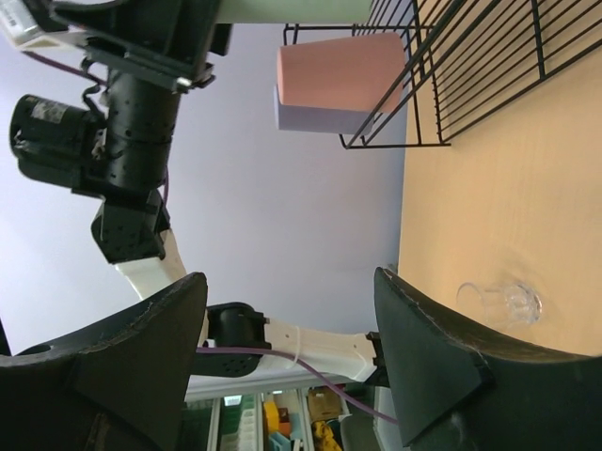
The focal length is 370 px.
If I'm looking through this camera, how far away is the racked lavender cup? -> 49.6 cm
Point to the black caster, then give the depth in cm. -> no black caster in view
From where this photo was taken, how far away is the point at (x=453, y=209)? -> 57.9 cm
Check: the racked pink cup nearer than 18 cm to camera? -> no
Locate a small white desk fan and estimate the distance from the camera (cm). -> no small white desk fan in this image
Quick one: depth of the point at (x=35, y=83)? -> 67.0 cm
